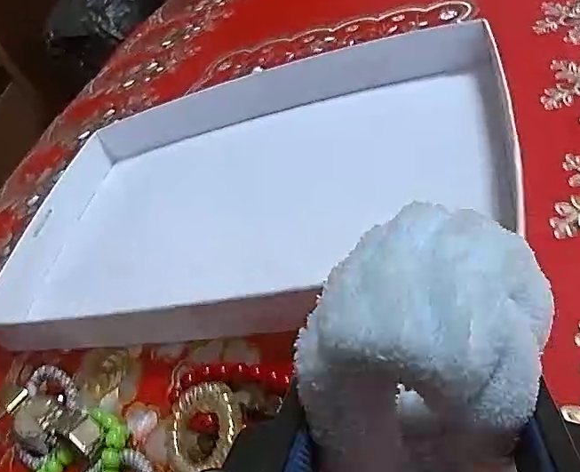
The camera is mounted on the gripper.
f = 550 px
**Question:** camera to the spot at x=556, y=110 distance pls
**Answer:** Around 27.9 centimetres.

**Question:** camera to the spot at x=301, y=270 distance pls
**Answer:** Around 27.0 centimetres.

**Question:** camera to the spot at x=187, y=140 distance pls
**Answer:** Around 43.4 centimetres.

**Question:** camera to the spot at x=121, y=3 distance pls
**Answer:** Around 94.9 centimetres.

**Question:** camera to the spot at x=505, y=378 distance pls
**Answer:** Around 8.4 centimetres.

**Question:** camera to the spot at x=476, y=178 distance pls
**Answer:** Around 26.3 centimetres.

